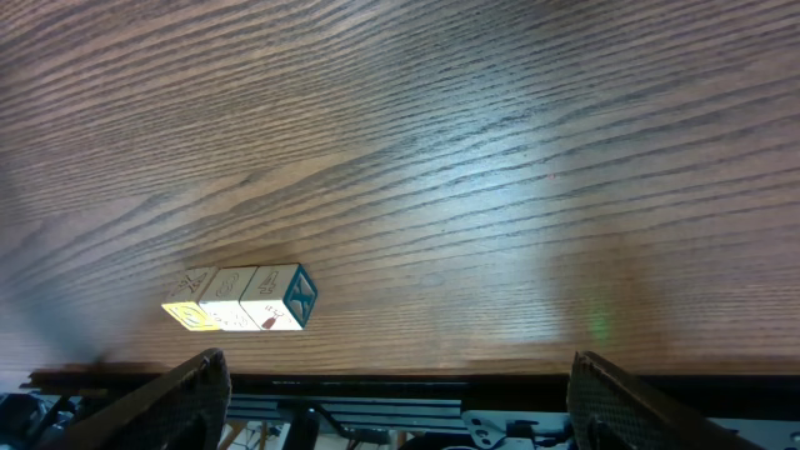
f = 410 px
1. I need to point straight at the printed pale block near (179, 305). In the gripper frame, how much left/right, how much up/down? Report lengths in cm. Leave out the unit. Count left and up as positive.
(13.9, -8.3)
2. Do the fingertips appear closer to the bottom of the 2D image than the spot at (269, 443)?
no
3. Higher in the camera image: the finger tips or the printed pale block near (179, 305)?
the printed pale block near (179, 305)
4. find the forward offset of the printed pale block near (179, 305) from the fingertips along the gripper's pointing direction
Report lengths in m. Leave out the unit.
0.140
